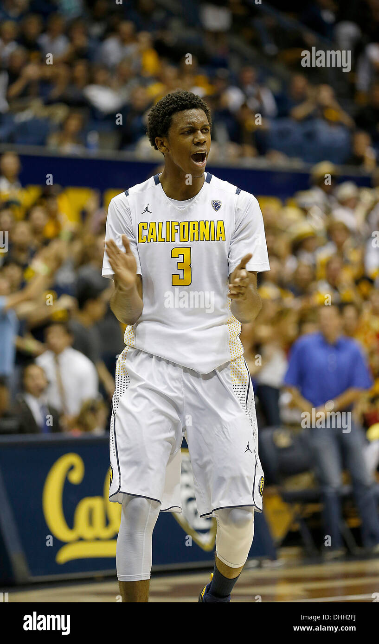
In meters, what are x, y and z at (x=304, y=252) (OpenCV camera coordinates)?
(1.55, -0.95, 25.14)

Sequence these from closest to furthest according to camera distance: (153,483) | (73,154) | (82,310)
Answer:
(153,483) < (82,310) < (73,154)

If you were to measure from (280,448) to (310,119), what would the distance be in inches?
581

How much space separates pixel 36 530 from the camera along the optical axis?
1492 centimetres

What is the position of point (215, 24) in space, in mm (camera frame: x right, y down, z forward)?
(513, -5775, 36000)

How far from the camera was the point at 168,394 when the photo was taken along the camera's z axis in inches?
348

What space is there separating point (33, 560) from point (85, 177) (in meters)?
11.9

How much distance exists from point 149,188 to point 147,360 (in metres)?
0.94

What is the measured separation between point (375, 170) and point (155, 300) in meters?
23.5

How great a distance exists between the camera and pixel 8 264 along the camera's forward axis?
748 inches

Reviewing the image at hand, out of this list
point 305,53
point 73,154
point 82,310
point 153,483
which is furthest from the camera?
point 305,53

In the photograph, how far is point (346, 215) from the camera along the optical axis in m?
28.1

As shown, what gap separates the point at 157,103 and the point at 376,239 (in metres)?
17.5

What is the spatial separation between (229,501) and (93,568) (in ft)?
21.9

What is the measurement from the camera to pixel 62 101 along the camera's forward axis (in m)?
26.5

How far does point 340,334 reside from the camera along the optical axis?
65.4ft

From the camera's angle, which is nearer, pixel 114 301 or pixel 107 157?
pixel 114 301

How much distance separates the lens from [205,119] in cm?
909

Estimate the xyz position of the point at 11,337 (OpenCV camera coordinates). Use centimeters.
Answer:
(-171, 15, 1791)

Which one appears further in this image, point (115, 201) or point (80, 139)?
point (80, 139)

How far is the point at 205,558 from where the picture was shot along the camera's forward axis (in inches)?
642

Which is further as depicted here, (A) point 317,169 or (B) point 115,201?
(A) point 317,169
